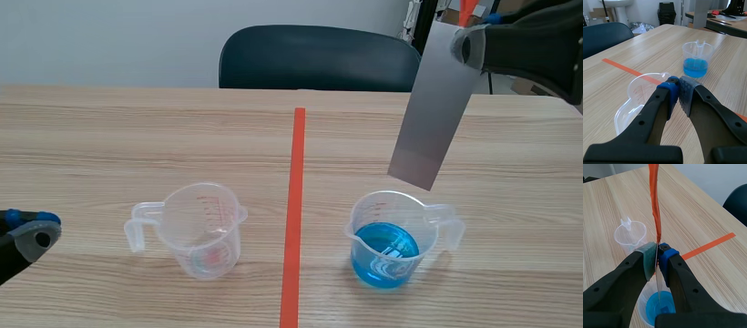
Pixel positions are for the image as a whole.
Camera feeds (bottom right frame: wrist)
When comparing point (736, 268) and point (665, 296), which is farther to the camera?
point (736, 268)

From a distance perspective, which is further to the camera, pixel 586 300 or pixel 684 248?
pixel 684 248

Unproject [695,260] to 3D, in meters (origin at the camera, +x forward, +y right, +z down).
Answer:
(0.415, 0.097, 0.044)

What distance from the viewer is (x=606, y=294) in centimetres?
6.2

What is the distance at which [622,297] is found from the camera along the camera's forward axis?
0.077 metres

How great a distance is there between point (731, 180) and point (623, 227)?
2.208 feet

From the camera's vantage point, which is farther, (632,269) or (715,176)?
(715,176)

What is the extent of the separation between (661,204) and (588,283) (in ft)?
1.333

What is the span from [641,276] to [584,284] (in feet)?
1.261

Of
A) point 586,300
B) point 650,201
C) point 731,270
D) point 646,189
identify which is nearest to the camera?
point 586,300

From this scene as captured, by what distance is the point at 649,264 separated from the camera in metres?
0.111

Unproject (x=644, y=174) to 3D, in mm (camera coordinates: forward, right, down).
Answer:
(750, -114, -403)

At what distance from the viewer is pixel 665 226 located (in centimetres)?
50.6

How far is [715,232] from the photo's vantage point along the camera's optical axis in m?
0.469

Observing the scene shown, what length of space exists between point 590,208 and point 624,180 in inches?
9.80

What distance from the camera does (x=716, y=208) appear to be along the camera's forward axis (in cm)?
54.1

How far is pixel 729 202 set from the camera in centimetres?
57.4

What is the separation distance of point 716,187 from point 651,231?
0.576 metres

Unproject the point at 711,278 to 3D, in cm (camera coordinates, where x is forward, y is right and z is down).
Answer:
(37.8, 13.3, 9.3)

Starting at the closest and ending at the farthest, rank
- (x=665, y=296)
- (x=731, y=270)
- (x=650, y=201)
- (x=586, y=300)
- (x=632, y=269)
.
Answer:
(x=586, y=300)
(x=632, y=269)
(x=665, y=296)
(x=731, y=270)
(x=650, y=201)

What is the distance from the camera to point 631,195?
639 millimetres

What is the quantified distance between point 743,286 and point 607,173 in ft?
4.618

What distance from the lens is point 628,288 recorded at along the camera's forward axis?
0.272ft
